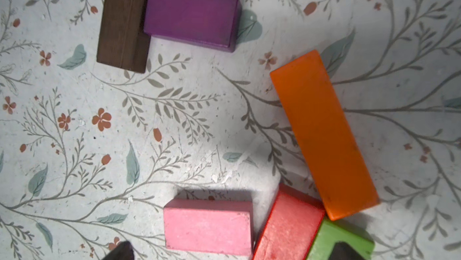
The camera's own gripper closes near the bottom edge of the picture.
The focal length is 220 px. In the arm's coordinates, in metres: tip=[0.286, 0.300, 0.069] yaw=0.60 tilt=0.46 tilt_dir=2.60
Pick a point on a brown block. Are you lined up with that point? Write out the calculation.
Brown block: at (125, 42)
Where the gripper would land: (253, 206)
Gap right in the picture ≈ -0.085 m
Gap up in the picture ≈ 0.101 m
Picture right, in the arm's axes = (cos(yaw), sin(yaw)) = (cos(0.60), sin(0.60)) = (0.825, 0.565)
Picture up, in the arm's axes = (-sin(yaw), cos(yaw)) = (-0.565, 0.825)
Move = gap right × picture right + gap up × picture up = -0.085 × (0.825, 0.565) + 0.101 × (-0.565, 0.825) = (-0.127, 0.035) m
New position = tip + move = (0.286, 0.300) + (-0.127, 0.035) = (0.159, 0.335) m
Length of the move = √((-0.127)² + 0.035²) = 0.132 m
Lined up (within 0.02 m)? 0.132 ≥ 0.02, so no
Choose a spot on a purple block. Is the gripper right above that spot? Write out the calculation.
Purple block: at (189, 16)
Where the gripper would land: (253, 206)
Gap right in the picture ≈ -0.039 m
Gap up in the picture ≈ 0.113 m
Picture right, in the arm's axes = (cos(yaw), sin(yaw)) = (cos(0.60), sin(0.60)) = (0.825, 0.565)
Picture up, in the arm's axes = (-sin(yaw), cos(yaw)) = (-0.565, 0.825)
Move = gap right × picture right + gap up × picture up = -0.039 × (0.825, 0.565) + 0.113 × (-0.565, 0.825) = (-0.096, 0.071) m
New position = tip + move = (0.286, 0.300) + (-0.096, 0.071) = (0.190, 0.371) m
Length of the move = √((-0.096)² + 0.071²) = 0.119 m
Lined up (within 0.02 m)? 0.119 ≥ 0.02, so no
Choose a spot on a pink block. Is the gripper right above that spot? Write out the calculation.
Pink block: at (204, 225)
Where the gripper would land: (253, 206)
Gap right in the picture ≈ -0.031 m
Gap up in the picture ≈ -0.012 m
Picture right, in the arm's axes = (cos(yaw), sin(yaw)) = (cos(0.60), sin(0.60)) = (0.825, 0.565)
Picture up, in the arm's axes = (-sin(yaw), cos(yaw)) = (-0.565, 0.825)
Move = gap right × picture right + gap up × picture up = -0.031 × (0.825, 0.565) + (-0.012) × (-0.565, 0.825) = (-0.019, -0.027) m
New position = tip + move = (0.286, 0.300) + (-0.019, -0.027) = (0.267, 0.273) m
Length of the move = √((-0.019)² + (-0.027)²) = 0.033 m
Lined up (within 0.02 m)? 0.033 ≥ 0.02, so no
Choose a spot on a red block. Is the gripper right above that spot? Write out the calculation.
Red block: at (296, 214)
Where the gripper would land: (253, 206)
Gap right in the picture ≈ 0.027 m
Gap up in the picture ≈ 0.001 m
Picture right, in the arm's axes = (cos(yaw), sin(yaw)) = (cos(0.60), sin(0.60)) = (0.825, 0.565)
Picture up, in the arm's axes = (-sin(yaw), cos(yaw)) = (-0.565, 0.825)
Move = gap right × picture right + gap up × picture up = 0.027 × (0.825, 0.565) + 0.001 × (-0.565, 0.825) = (0.022, 0.016) m
New position = tip + move = (0.286, 0.300) + (0.022, 0.016) = (0.308, 0.316) m
Length of the move = √(0.022² + 0.016²) = 0.027 m
Lined up (within 0.02 m)? 0.027 ≥ 0.02, so no
